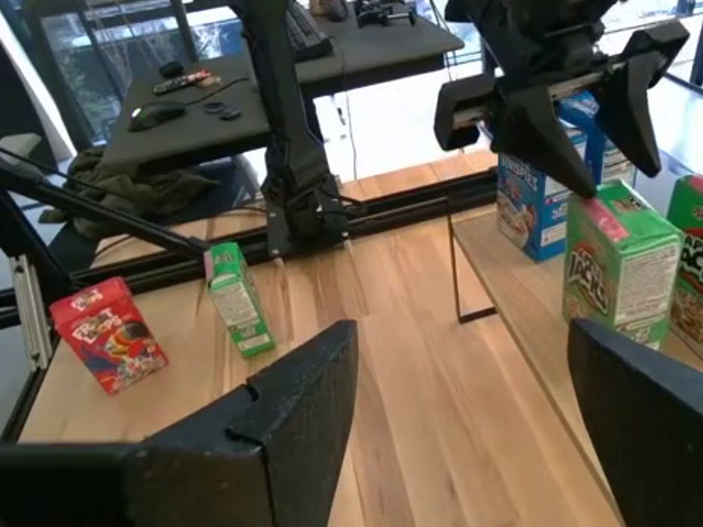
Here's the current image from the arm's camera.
Horizontally, the green cereal box located at (623,239) is offset from the gripper to the right.
The approach depth from the fingertips to the green cereal box located at (623,239) is about 18 cm.
